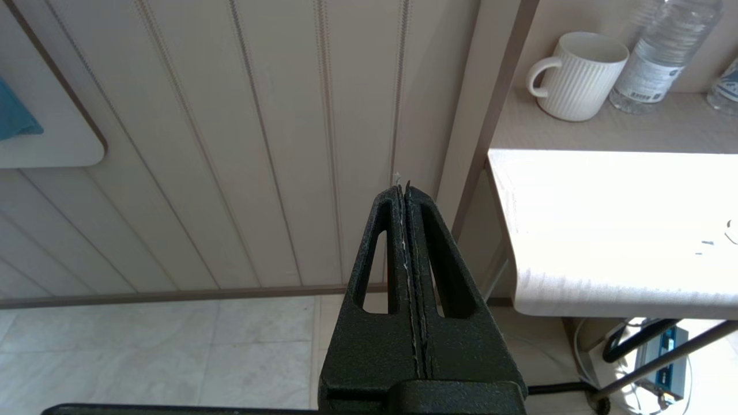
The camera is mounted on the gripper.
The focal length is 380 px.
Query: Give me the difference in range between the spot at (554, 396) and the spot at (579, 142), the first being farther. Reply in plain English.
Result: From the camera, the spot at (554, 396) is more distant than the spot at (579, 142) by 49.6 cm.
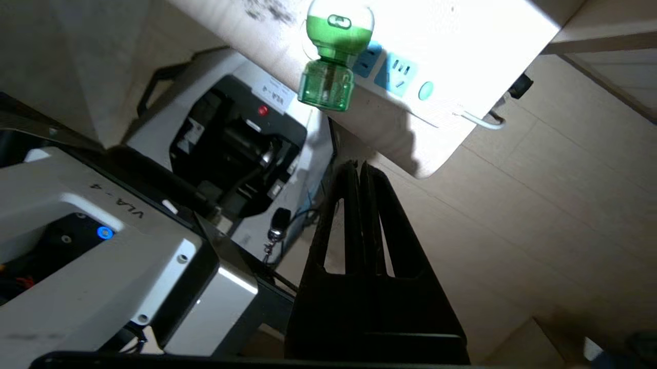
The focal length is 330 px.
Query: Give me the difference in range between the spot at (230, 157) and the spot at (171, 220), the first being farther. Reply in plain English.
Result: From the camera, the spot at (230, 157) is more distant than the spot at (171, 220) by 56.3 cm.
